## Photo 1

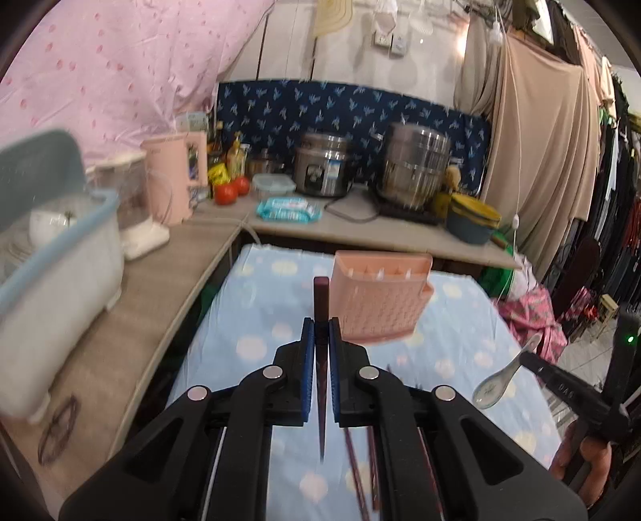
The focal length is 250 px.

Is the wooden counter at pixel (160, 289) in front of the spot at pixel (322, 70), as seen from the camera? Yes
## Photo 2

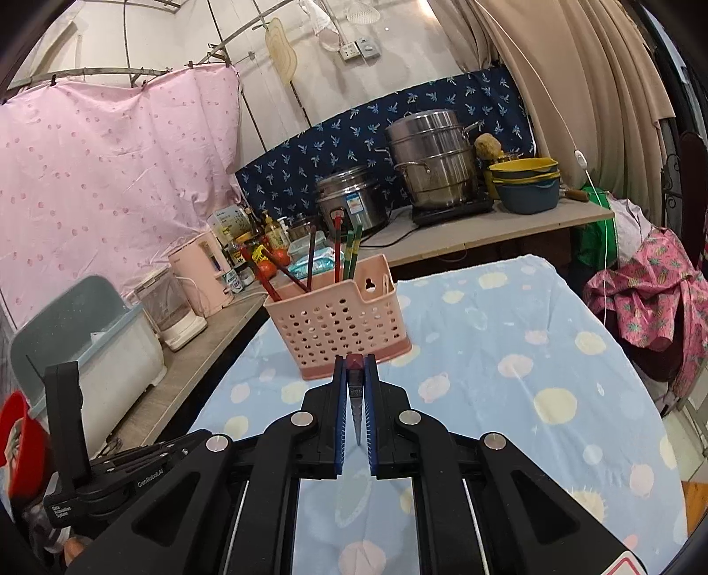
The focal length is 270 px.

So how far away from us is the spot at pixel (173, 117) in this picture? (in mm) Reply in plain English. 834 millimeters, roughly.
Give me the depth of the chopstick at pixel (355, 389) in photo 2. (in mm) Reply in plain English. Maybe 115 millimeters.
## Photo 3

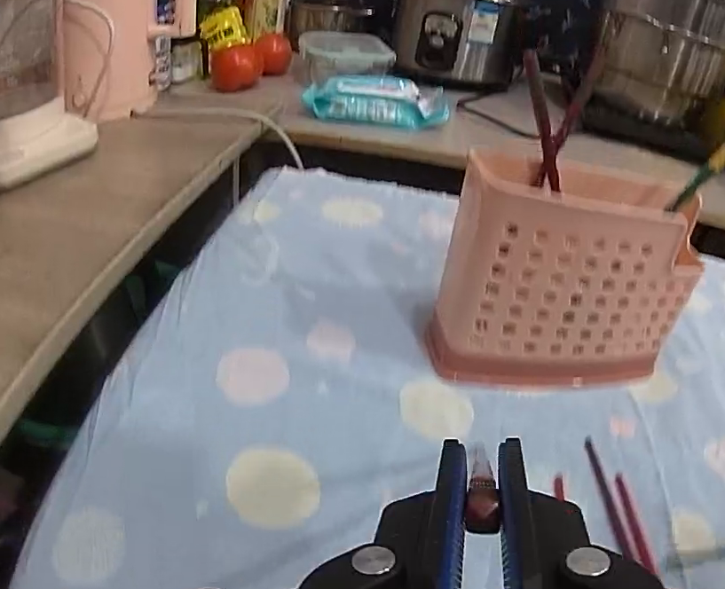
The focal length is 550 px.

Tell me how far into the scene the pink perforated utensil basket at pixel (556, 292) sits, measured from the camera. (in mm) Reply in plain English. It's about 327 millimeters away.
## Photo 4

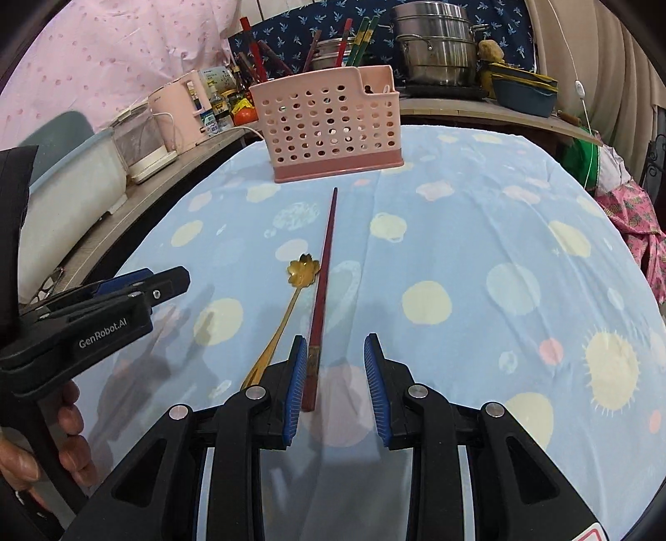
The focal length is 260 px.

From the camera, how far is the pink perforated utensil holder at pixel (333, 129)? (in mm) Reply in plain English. Around 288 millimeters.
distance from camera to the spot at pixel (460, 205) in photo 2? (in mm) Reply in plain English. Estimated at 797 millimeters.
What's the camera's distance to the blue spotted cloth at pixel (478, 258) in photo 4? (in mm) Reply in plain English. It's roughly 180 millimeters from the lens.
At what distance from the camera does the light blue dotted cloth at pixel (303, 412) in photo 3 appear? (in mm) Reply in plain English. Looks like 333 millimeters.
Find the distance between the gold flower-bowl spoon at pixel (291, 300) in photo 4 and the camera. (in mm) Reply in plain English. Roughly 189 millimeters from the viewpoint.
